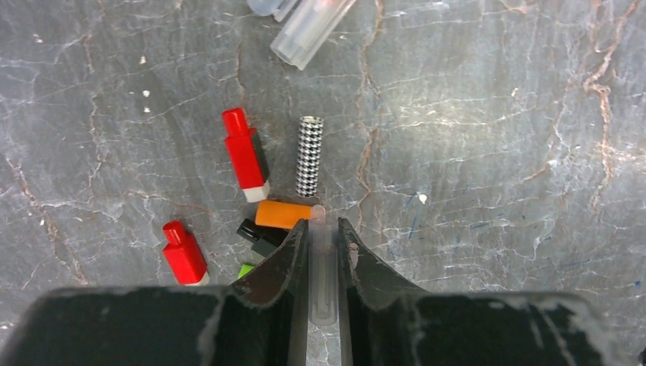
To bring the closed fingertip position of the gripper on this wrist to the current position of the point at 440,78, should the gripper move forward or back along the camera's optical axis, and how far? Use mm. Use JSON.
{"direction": "back", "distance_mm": 18}

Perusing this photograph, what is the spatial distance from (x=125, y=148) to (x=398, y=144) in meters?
0.126

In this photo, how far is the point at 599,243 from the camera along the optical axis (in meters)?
0.163

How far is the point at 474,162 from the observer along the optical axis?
0.147 meters

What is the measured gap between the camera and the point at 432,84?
5.23 inches

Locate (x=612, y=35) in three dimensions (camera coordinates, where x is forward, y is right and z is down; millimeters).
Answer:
(121, 106, -55)

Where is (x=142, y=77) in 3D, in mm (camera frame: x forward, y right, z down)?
(138, -78, -45)

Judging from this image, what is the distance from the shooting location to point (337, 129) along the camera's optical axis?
0.143 meters

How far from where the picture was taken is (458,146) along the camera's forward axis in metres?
0.144

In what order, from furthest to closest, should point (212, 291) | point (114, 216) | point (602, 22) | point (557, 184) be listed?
point (114, 216) > point (557, 184) > point (602, 22) > point (212, 291)

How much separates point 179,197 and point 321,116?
0.271 feet

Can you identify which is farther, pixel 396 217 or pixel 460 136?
pixel 396 217

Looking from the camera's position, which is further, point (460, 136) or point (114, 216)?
point (114, 216)

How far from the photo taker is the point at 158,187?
0.530 feet

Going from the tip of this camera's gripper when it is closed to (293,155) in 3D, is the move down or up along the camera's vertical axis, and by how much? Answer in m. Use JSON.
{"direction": "up", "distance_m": 0.032}

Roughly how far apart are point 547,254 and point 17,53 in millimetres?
260

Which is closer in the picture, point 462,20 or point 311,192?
point 462,20

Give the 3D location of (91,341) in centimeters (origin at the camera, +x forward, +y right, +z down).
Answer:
(3.1, -2.3, 1.5)

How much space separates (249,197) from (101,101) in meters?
0.077

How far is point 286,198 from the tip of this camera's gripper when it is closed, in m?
0.024

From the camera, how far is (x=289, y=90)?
137mm

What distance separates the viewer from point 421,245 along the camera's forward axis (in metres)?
0.169

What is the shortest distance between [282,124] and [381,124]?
4.3 cm

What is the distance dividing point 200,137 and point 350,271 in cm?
9.8

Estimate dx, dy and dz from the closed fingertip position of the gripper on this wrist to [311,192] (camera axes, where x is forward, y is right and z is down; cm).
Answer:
(0.8, -0.6, -1.5)

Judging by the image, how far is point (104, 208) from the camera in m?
0.169

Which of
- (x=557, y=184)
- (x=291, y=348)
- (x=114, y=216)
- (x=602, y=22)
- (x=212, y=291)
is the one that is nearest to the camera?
(x=212, y=291)
